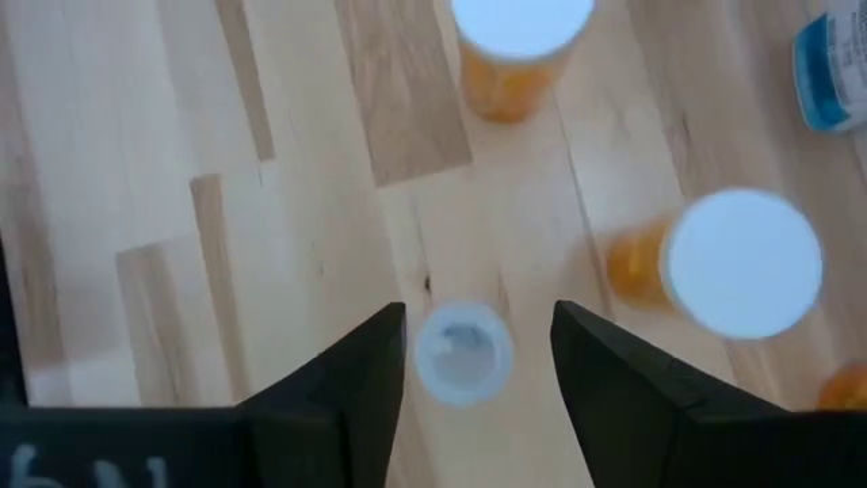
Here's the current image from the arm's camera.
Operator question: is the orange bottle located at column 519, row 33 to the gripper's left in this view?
no

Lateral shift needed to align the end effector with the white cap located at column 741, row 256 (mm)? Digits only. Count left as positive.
-79

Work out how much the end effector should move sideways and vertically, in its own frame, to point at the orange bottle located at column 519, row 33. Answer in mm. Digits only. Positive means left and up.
(-14, 70)

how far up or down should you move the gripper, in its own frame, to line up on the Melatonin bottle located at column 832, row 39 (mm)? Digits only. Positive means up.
72

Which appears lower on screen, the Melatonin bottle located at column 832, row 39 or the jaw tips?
the jaw tips

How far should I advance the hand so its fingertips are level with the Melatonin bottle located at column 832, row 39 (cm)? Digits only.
10.0

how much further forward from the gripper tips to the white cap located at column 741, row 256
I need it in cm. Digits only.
2.5

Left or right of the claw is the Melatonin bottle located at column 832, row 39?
right

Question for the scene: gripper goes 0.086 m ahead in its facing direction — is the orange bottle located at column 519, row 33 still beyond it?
no

